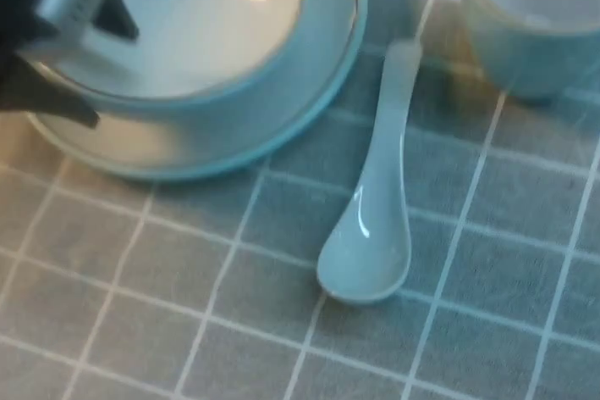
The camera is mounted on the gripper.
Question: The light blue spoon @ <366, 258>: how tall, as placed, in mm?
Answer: 22 millimetres

